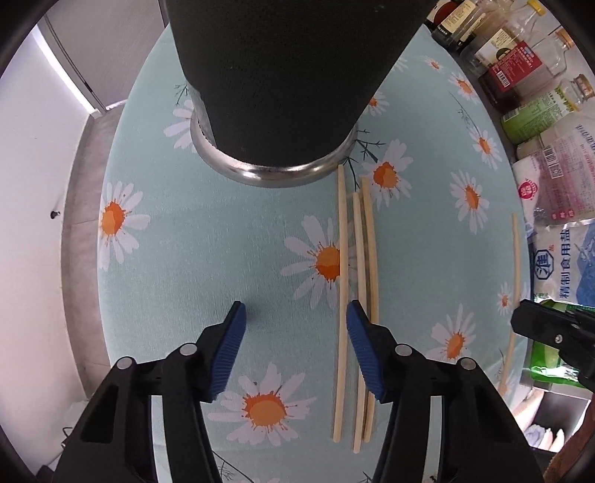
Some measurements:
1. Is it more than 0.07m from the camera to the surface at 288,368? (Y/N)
Y
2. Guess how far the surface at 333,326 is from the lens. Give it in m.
0.133m
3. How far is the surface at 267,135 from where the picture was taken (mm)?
97mm
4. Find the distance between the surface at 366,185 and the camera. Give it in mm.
145mm
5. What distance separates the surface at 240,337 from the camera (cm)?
10.5cm
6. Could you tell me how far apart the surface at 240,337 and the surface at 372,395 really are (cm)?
10.1cm
